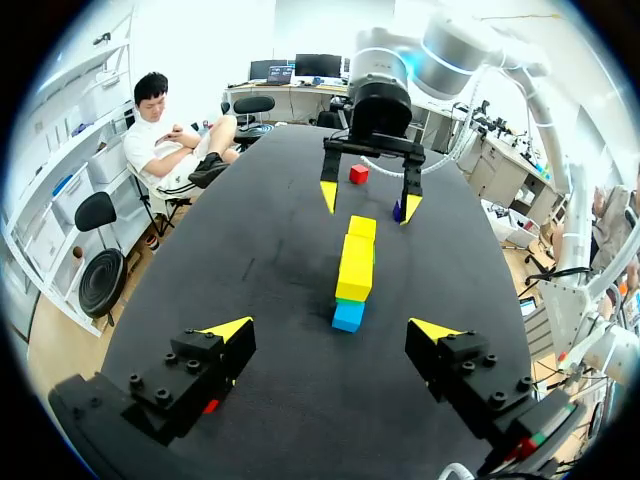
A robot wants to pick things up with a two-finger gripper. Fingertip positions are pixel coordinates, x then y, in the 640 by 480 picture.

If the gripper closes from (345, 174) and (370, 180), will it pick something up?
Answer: Yes

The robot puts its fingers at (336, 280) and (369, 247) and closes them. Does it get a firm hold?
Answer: No

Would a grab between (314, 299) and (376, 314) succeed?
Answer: No

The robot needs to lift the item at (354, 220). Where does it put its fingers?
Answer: [[330, 260], [377, 268]]

